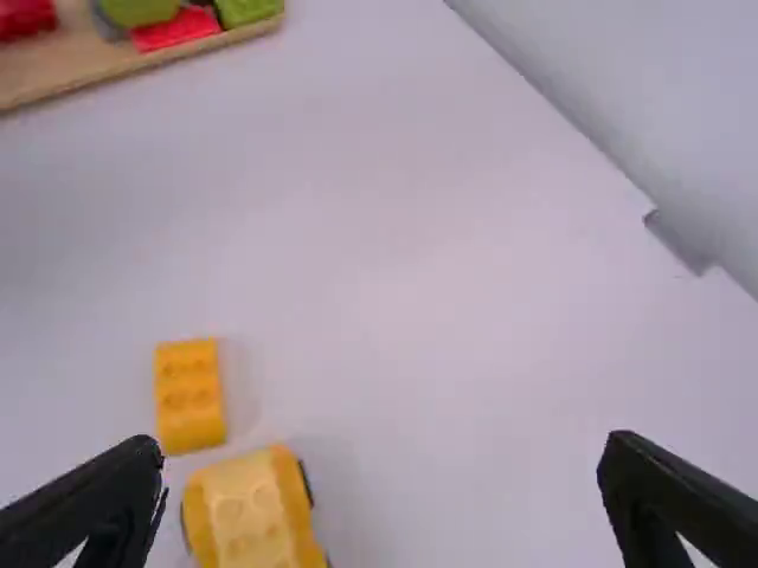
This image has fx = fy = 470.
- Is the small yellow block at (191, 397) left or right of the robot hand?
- left
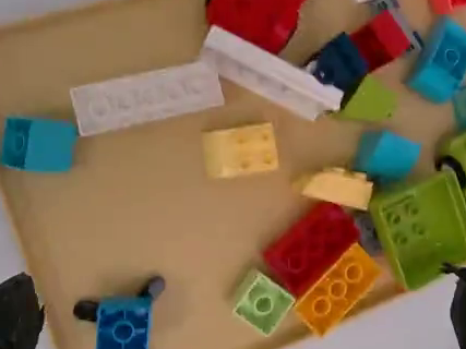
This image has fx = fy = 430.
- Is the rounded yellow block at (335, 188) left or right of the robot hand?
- right
